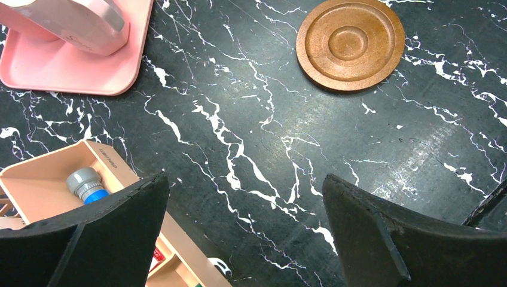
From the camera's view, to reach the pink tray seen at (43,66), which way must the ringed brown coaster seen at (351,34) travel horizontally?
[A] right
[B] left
B
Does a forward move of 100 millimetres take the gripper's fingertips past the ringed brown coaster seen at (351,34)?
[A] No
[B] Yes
A
